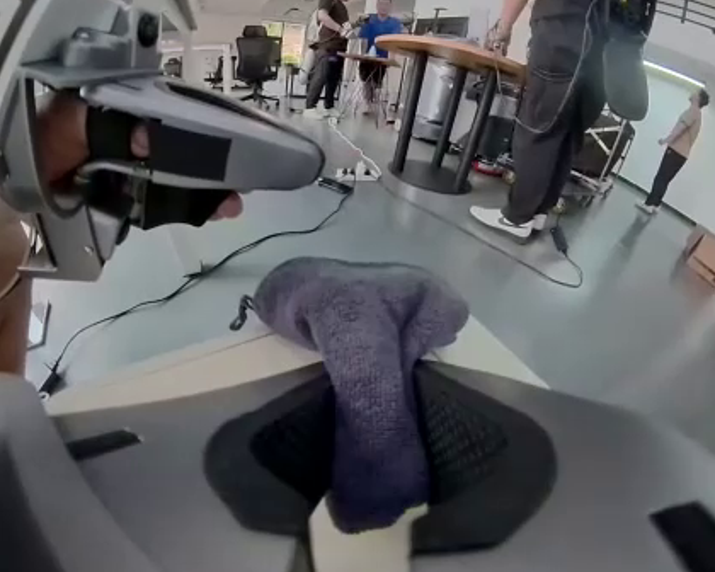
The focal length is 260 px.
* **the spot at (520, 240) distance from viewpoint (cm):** 106.6
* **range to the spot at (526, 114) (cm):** 73.1
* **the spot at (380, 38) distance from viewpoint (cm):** 87.2
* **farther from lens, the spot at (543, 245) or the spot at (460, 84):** spot at (460, 84)
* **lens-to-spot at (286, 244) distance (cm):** 84.9
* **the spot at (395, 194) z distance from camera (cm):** 123.2
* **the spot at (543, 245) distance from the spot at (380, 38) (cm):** 130.8
